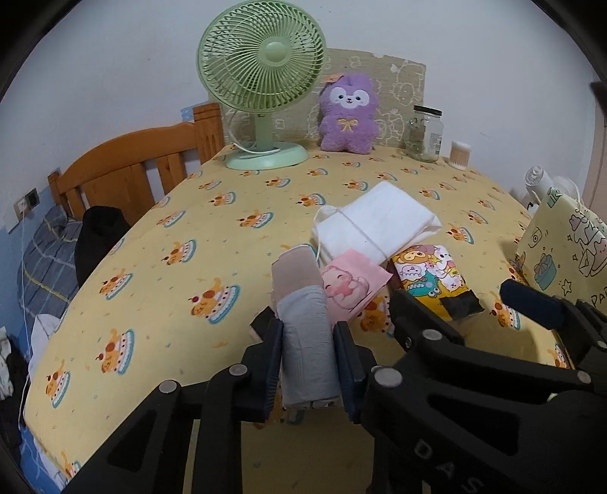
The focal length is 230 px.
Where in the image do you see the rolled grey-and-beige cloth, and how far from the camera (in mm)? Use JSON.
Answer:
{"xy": [305, 327], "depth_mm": 106}

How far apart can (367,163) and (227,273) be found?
0.36 metres

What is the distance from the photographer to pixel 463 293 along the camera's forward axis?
0.417 feet

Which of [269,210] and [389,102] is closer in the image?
[269,210]

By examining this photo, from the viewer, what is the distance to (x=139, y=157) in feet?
1.79

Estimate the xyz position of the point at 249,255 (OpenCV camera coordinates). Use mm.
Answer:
(-49, -9, 199)

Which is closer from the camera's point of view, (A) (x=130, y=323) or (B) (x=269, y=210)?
(A) (x=130, y=323)

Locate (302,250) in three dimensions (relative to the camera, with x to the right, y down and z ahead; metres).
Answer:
(-0.002, -0.009, 0.135)

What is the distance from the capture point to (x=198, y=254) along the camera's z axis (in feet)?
0.66

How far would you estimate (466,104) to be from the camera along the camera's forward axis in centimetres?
44.2

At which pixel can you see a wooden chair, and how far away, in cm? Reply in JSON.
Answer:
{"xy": [133, 179], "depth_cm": 59.0}

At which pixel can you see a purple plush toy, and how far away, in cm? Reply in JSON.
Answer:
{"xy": [347, 114], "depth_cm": 43.4}

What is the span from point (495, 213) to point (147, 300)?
46.7 cm

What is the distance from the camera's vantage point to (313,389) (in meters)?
0.09

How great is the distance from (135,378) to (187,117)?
26.47 inches

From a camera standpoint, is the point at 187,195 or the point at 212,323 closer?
the point at 212,323

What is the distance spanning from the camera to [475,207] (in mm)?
290

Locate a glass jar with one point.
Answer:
(425, 133)

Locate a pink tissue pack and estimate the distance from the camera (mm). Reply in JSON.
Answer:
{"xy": [351, 285], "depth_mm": 145}

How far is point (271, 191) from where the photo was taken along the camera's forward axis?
30.6 centimetres

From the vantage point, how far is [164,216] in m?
0.27

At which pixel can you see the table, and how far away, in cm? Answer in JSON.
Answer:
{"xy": [163, 266], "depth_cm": 18.9}

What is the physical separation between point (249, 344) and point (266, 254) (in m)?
0.09
